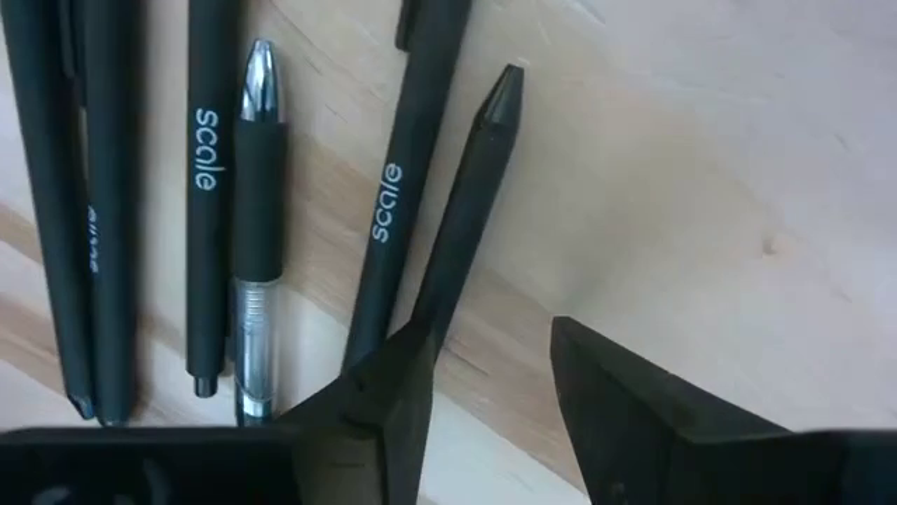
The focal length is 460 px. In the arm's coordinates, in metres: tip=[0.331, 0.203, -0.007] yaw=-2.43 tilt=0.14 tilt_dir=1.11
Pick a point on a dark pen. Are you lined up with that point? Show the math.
Dark pen: at (42, 39)
Where the gripper would land: (494, 321)
Error right in the picture ~ -0.098 m
Error up in the picture ~ 0.063 m
Picture right, in the arm's axes = (cos(yaw), sin(yaw)) = (cos(-2.43), sin(-2.43)) = (-0.757, -0.653)
Picture up, in the arm's axes = (-sin(yaw), cos(yaw)) = (0.653, -0.757)
Move = error right * picture right + error up * picture up = -0.098 * (-0.757, -0.653) + 0.063 * (0.653, -0.757) = (0.115, 0.016) m
Target = tip + move = (0.331, 0.203) + (0.115, 0.016) = (0.446, 0.219) m
Distance to move = sqrt(0.115**2 + 0.016**2) = 0.116 m
Lined up (within 0.02 m)? 0.116 >= 0.02, so no
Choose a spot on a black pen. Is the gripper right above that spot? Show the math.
Black pen: at (203, 365)
Where the gripper would land: (494, 321)
Error right in the picture ~ -0.077 m
Error up in the picture ~ -0.016 m
Picture right, in the arm's axes = (cos(yaw), sin(yaw)) = (cos(-2.43), sin(-2.43)) = (-0.757, -0.653)
Picture up, in the arm's axes = (-sin(yaw), cos(yaw)) = (0.653, -0.757)
Move = error right * picture right + error up * picture up = -0.077 * (-0.757, -0.653) + (-0.016) * (0.653, -0.757) = (0.048, 0.062) m
Target = tip + move = (0.331, 0.203) + (0.048, 0.062) = (0.379, 0.265) m
Distance to move = sqrt(0.048**2 + 0.062**2) = 0.078 m
Lined up (within 0.02 m)? 0.078 >= 0.02, so no
